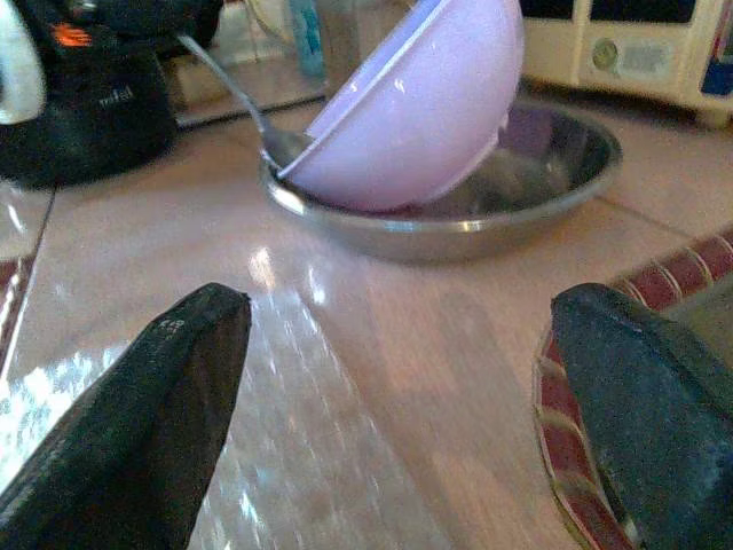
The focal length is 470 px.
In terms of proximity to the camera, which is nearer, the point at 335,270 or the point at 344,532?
the point at 344,532

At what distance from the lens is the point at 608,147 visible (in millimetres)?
202

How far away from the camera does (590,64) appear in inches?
12.87

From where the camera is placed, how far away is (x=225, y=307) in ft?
0.272

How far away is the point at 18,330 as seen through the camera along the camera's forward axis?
0.200 m

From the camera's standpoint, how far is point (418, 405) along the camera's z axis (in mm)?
142

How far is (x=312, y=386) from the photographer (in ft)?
0.500

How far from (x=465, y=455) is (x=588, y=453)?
0.034m

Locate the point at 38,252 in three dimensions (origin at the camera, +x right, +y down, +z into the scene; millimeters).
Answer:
(-190, -10, 261)

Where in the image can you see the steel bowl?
(538, 196)

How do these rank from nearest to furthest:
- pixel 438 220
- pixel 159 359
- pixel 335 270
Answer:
1. pixel 159 359
2. pixel 438 220
3. pixel 335 270

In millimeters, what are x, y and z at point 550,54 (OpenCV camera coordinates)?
(142, -167, 354)

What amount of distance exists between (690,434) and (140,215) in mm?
299

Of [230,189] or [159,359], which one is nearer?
[159,359]

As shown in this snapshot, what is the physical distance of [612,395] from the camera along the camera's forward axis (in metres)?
0.078

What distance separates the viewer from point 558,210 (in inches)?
6.93

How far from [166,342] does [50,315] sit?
0.179 m

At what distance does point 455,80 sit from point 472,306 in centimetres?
8.3
